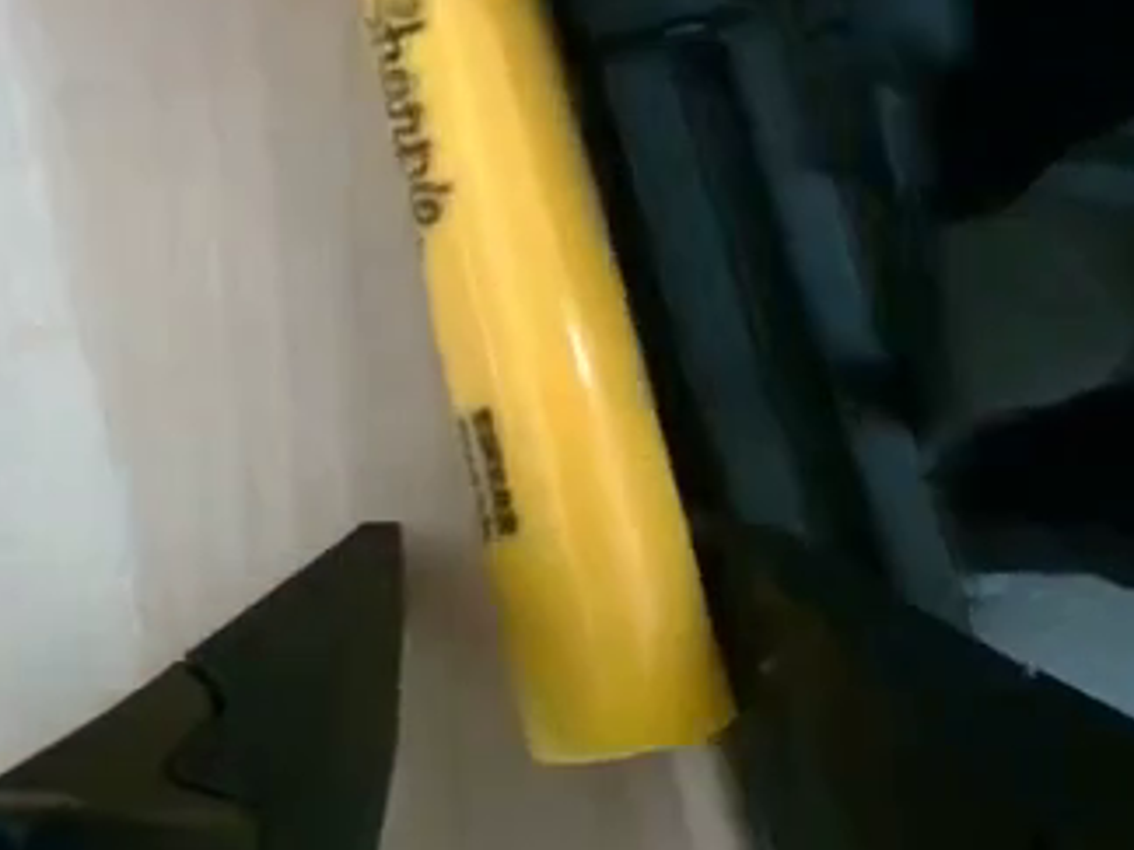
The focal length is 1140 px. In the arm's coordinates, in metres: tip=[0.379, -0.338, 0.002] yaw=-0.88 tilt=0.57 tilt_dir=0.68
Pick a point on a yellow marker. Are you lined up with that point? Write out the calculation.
Yellow marker: at (516, 264)
Where the gripper would land: (527, 574)
Offset right in the picture ≈ -0.001 m
Offset up in the picture ≈ 0.028 m
Picture right, in the arm's axes = (cos(yaw), sin(yaw)) = (cos(-0.88), sin(-0.88)) = (0.637, -0.771)
Picture up, in the arm's axes = (-sin(yaw), cos(yaw)) = (0.771, 0.637)
Move = offset right × picture right + offset up × picture up = -0.001 × (0.637, -0.771) + 0.028 × (0.771, 0.637) = (0.021, 0.019) m
New position = tip + move = (0.379, -0.338) + (0.021, 0.019) = (0.400, -0.319) m
Distance to move = √(0.021² + 0.019²) = 0.028 m
Lined up (within 0.02 m)? 0.028 ≥ 0.02, so no
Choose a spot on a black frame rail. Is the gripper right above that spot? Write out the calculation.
Black frame rail: at (764, 264)
Where the gripper would land: (527, 574)
Offset right in the picture ≈ 0.024 m
Offset up in the picture ≈ 0.031 m
Picture right, in the arm's axes = (cos(yaw), sin(yaw)) = (cos(-0.88), sin(-0.88)) = (0.637, -0.771)
Picture up, in the arm's axes = (-sin(yaw), cos(yaw)) = (0.771, 0.637)
Move = offset right × picture right + offset up × picture up = 0.024 × (0.637, -0.771) + 0.031 × (0.771, 0.637) = (0.039, 0.001) m
New position = tip + move = (0.379, -0.338) + (0.039, 0.001) = (0.418, -0.337) m
Distance to move = √(0.039² + 0.001²) = 0.039 m
Lined up (within 0.02 m)? 0.039 ≥ 0.02, so no
